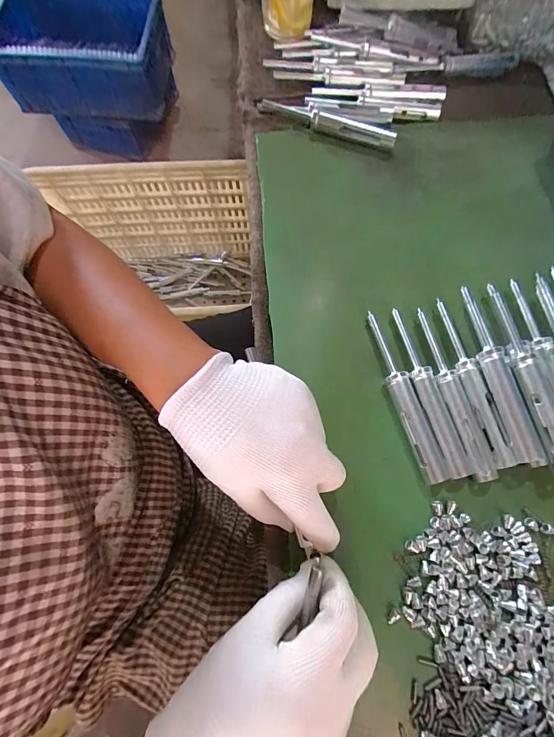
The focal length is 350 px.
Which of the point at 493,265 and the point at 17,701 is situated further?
the point at 493,265

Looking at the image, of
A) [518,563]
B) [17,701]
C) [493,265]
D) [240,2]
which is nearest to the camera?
[17,701]

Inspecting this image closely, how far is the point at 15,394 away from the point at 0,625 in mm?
116

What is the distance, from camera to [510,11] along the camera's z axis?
387 millimetres

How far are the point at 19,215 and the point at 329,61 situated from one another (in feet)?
1.19

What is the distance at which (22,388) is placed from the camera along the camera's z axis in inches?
8.21

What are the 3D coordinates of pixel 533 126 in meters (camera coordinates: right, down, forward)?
(0.280, -0.261, 0.387)

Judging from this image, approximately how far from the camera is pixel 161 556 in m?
0.35

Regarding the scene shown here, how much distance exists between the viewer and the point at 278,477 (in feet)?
0.65

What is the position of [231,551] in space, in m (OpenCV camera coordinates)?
(-0.050, 0.210, 0.389)

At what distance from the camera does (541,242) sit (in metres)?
0.32

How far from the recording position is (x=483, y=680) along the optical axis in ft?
0.68

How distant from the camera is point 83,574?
0.685ft

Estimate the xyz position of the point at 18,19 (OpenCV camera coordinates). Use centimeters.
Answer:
(-67.5, -91.1, 105.3)

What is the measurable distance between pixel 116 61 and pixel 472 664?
128.5cm

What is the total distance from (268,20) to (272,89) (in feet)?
0.32

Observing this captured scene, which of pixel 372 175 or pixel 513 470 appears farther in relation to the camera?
pixel 372 175

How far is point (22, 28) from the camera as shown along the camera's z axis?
3.449ft

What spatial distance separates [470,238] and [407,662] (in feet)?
1.17

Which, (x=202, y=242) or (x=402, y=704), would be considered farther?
(x=202, y=242)

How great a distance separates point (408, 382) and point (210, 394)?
0.507 ft

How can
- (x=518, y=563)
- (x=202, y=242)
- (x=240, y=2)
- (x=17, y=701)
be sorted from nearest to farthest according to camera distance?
(x=17, y=701)
(x=518, y=563)
(x=240, y=2)
(x=202, y=242)

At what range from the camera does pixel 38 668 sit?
18.7 cm
